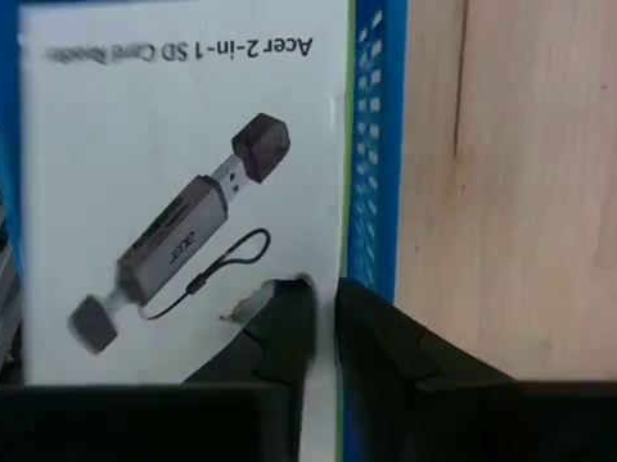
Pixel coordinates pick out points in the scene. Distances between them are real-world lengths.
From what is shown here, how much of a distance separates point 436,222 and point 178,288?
89mm

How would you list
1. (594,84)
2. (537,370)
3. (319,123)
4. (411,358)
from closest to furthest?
(411,358), (319,123), (594,84), (537,370)

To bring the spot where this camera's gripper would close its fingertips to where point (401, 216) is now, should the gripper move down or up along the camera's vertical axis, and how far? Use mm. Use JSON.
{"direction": "up", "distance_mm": 23}

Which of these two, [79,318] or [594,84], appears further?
[594,84]

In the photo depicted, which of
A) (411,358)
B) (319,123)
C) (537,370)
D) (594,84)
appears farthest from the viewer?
(537,370)

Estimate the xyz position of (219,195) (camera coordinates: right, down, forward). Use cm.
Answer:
(-2.2, -0.9, 10.1)

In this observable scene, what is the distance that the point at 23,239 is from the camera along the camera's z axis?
0.349ft

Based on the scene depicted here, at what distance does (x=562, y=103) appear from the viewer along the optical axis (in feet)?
0.432

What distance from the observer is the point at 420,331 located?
7.4cm

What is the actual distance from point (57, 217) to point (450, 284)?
0.412 ft

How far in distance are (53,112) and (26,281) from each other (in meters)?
0.045

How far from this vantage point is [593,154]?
0.134m

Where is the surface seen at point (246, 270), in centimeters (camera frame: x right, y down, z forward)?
(-1.5, 1.0, 10.3)

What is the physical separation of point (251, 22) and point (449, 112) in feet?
0.238

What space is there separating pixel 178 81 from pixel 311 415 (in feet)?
0.290

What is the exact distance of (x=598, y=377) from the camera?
6.00 inches

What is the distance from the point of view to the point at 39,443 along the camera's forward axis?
0.114ft

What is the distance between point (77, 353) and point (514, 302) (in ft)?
0.460

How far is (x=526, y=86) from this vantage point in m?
0.132

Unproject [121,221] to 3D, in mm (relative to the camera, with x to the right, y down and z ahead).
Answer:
(-47, -2, 104)

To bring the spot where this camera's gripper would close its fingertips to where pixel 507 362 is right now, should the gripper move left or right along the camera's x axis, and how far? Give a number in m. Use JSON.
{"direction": "right", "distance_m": 0.066}

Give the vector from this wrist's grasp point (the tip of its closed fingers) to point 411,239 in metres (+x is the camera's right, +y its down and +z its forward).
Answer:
(0.030, -0.015, 0.038)

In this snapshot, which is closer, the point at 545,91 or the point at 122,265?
the point at 122,265

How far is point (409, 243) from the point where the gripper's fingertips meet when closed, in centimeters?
5.1

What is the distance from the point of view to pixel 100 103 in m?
0.099

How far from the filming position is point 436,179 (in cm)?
14.2
